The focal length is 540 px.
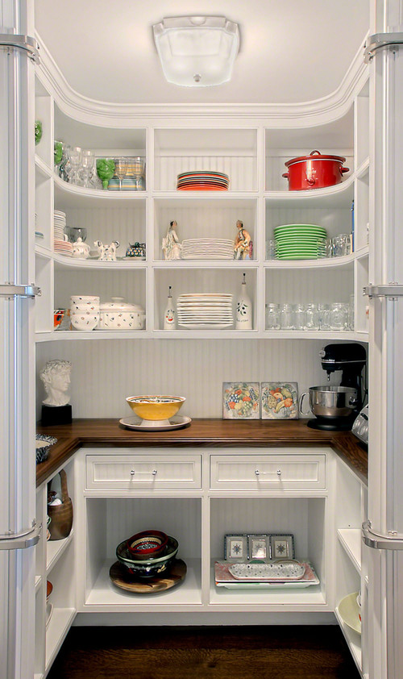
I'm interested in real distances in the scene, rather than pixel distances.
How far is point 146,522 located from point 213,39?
2.40 m

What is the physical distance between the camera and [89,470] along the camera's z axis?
2.56 metres

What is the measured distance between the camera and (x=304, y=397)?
307cm

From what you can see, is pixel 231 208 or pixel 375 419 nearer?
pixel 375 419

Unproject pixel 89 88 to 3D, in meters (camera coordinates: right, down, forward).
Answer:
(-0.52, -1.17, 2.52)

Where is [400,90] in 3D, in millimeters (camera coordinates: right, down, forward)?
(451, -564, 1226)

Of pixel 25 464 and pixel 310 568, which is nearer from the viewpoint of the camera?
pixel 25 464

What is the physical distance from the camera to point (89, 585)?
2598mm

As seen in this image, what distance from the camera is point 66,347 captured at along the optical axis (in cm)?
305

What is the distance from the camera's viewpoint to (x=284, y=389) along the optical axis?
304 centimetres

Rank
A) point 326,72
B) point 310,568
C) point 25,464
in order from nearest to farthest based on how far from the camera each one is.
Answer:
point 25,464 < point 326,72 < point 310,568

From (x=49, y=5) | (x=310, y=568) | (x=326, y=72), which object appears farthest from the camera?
(x=310, y=568)

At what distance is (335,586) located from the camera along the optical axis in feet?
8.17

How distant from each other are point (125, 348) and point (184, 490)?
91cm

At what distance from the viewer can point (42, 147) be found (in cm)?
235

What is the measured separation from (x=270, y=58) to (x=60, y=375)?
5.88 feet

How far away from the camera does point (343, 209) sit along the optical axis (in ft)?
9.89

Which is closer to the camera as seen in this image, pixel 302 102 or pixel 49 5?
pixel 49 5

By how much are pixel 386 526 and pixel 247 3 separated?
168cm

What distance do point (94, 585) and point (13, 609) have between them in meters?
1.55

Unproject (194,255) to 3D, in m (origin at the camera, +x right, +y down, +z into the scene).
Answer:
(-0.03, -0.43, 2.75)

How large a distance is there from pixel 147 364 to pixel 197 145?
124 centimetres

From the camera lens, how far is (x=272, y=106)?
268 cm
